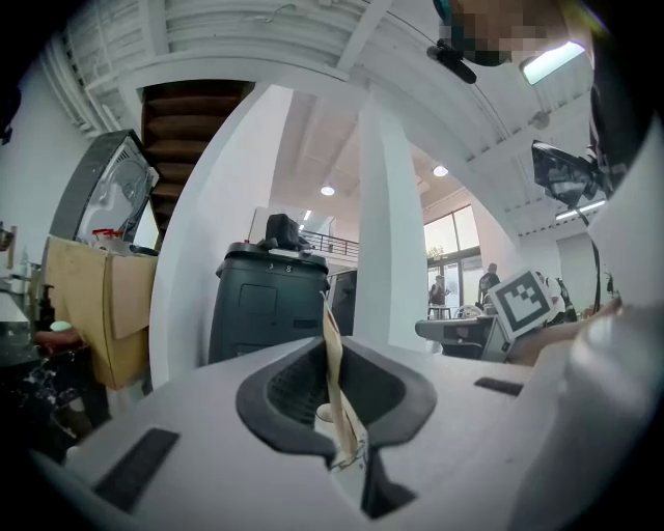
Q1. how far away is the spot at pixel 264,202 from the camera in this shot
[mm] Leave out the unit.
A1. 2461

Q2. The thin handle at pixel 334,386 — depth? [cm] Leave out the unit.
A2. 9.5

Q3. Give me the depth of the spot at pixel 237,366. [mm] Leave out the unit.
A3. 62

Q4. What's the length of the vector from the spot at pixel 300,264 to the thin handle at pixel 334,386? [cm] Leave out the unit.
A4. 64.3

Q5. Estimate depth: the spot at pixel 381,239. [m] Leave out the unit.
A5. 0.592

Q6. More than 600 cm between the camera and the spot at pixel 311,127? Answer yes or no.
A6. No.

